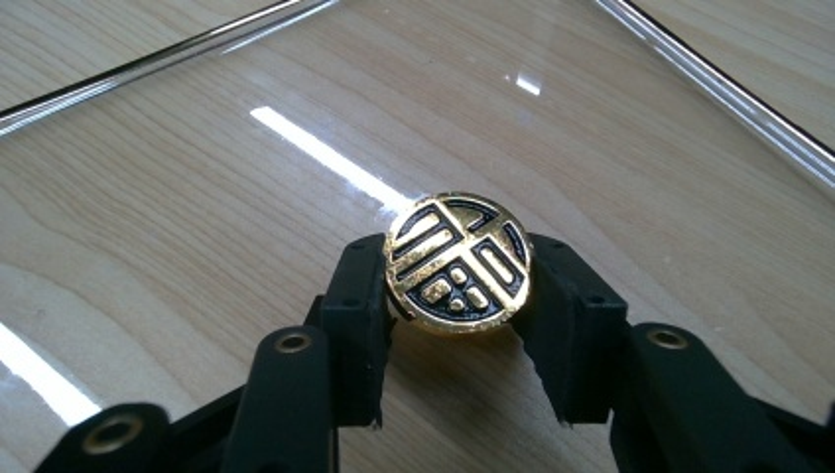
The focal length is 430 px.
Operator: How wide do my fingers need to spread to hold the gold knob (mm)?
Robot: ~28 mm.
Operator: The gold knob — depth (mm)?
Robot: ~86 mm.
